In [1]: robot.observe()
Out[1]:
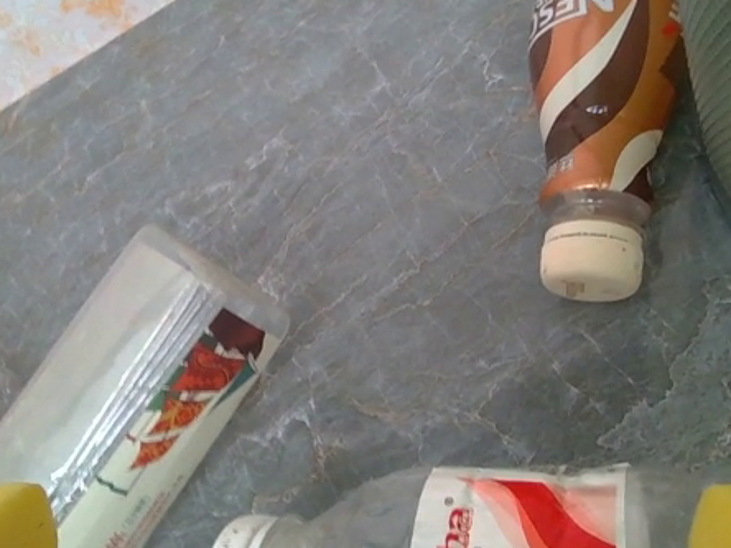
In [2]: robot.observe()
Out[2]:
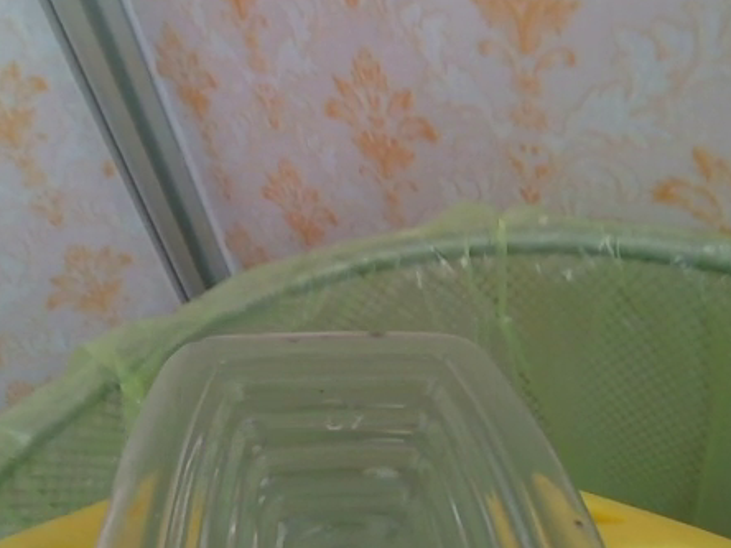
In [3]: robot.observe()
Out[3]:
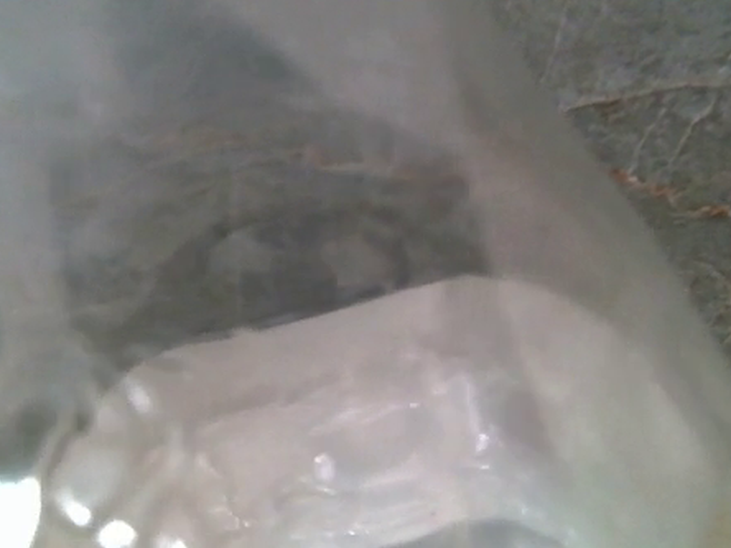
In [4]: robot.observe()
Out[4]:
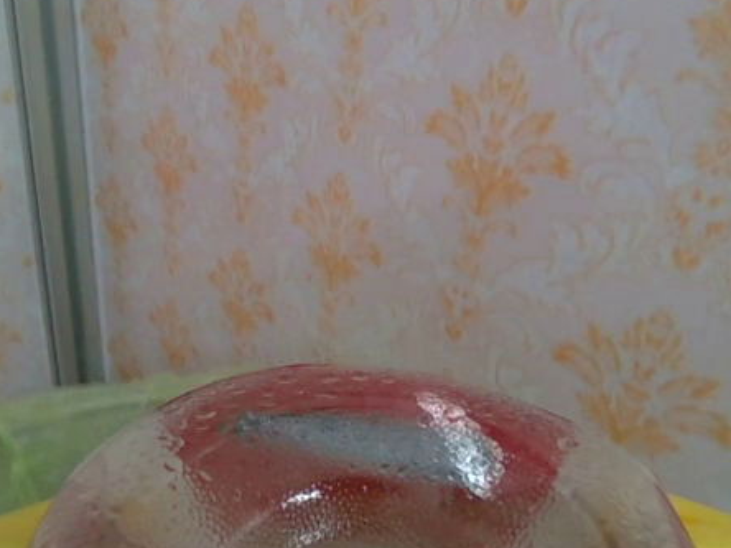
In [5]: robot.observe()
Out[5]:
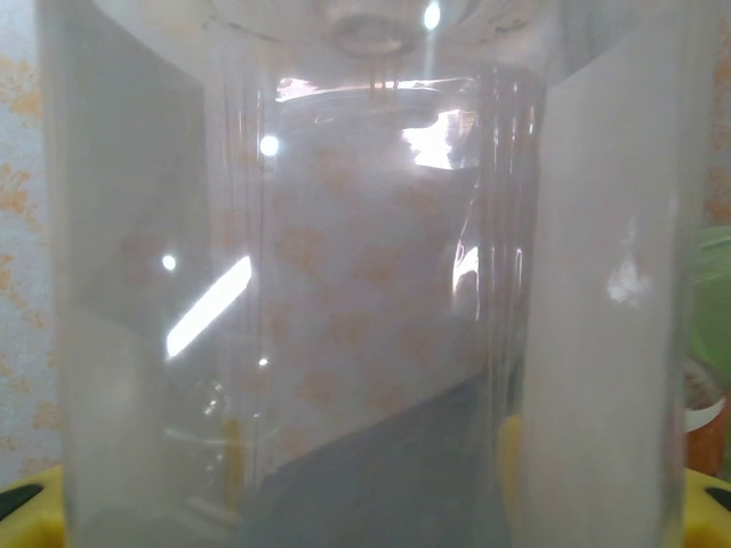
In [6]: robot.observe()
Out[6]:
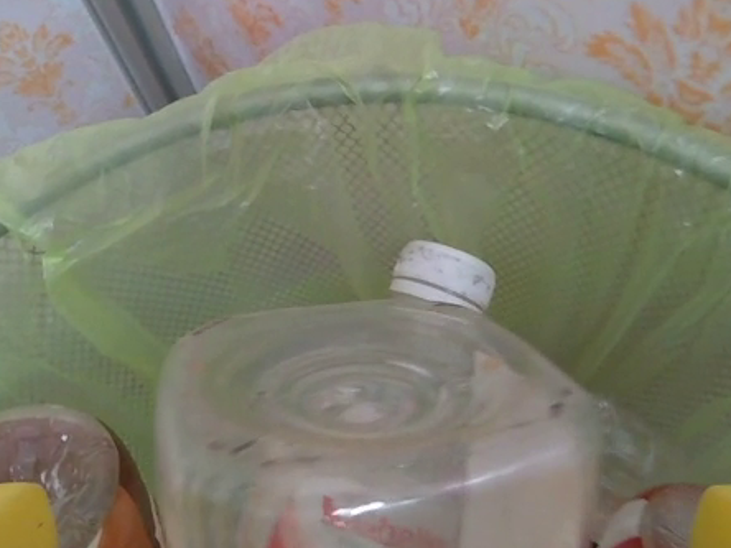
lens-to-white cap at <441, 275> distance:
19.2 cm
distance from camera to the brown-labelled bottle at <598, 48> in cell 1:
21.4 cm
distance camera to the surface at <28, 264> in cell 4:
48.5 cm
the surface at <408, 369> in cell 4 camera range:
27.4 cm
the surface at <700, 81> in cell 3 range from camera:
7.4 cm
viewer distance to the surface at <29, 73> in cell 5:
37.7 cm
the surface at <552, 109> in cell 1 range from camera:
22.3 cm
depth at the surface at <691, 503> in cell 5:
6.0 cm
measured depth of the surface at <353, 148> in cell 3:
7.2 cm
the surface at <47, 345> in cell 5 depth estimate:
49.0 cm
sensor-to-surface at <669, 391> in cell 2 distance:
17.7 cm
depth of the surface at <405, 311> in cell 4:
26.7 cm
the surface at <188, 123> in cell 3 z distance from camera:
6.8 cm
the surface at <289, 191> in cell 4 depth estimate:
30.3 cm
